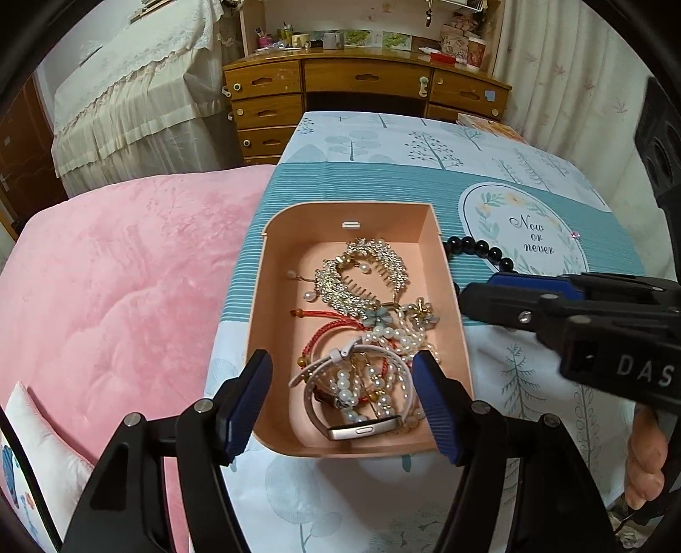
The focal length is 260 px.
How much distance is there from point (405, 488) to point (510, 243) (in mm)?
258

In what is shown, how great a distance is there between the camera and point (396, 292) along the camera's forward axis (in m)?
0.200

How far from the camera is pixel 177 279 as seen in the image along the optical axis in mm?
376

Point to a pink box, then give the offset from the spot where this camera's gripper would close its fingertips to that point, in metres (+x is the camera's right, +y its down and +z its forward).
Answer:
(277, 340), offset (-0.044, 0.003, 0.052)

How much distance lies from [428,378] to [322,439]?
0.096 meters

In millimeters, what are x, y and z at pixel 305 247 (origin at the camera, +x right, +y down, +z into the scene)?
(-29, -36, 229)

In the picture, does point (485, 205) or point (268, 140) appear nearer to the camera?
point (485, 205)

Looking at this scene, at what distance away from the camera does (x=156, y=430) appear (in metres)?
0.062

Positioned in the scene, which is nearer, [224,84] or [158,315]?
[158,315]

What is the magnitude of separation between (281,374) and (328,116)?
45.2 centimetres

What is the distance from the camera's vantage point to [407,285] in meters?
0.209

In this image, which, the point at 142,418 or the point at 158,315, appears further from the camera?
the point at 158,315

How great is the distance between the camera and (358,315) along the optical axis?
0.192m

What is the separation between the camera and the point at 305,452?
0.116 meters

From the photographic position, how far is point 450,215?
261mm

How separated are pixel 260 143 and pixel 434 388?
49.27 inches

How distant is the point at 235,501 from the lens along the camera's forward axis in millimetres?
123

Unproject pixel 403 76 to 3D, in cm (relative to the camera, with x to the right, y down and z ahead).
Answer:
(24.3, -80.1, 72.6)
